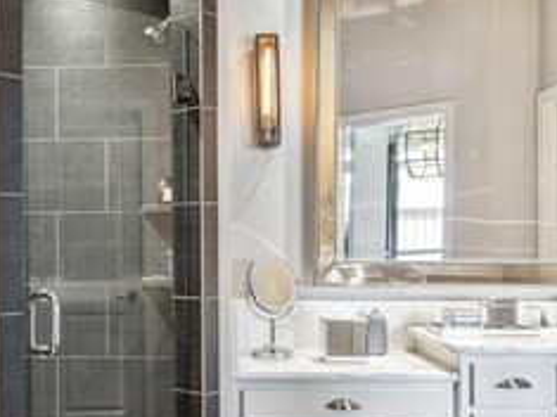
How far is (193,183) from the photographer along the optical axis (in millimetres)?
2599

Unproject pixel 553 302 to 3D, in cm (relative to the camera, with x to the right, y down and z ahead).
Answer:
(110, 39, 348)

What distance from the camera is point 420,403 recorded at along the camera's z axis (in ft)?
9.42

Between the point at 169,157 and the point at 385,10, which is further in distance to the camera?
the point at 385,10

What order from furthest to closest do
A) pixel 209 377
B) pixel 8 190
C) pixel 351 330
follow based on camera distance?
pixel 351 330, pixel 209 377, pixel 8 190

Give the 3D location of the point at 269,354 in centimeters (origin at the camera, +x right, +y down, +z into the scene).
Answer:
(-5, 57, 309)

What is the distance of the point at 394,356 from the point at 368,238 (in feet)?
1.64

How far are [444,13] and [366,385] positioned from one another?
1.58 m

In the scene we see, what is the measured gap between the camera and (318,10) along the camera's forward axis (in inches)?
133

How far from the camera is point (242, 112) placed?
10.9 ft

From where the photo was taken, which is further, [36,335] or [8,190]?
[36,335]

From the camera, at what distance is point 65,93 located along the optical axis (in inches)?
129

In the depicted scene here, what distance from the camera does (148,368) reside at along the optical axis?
10.5ft

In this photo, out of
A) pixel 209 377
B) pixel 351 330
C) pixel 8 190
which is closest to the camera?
pixel 8 190

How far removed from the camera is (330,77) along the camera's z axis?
338cm

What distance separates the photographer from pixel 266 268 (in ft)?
10.2

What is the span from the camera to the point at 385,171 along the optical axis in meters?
3.41

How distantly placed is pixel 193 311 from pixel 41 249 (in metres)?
0.97

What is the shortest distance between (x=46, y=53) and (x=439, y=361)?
200 cm

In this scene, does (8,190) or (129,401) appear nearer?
(8,190)

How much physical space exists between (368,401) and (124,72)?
1.65 metres

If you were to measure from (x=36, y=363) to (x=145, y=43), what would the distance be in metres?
1.41

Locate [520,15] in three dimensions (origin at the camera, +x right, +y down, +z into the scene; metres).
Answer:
(0.96, -0.79, 3.49)
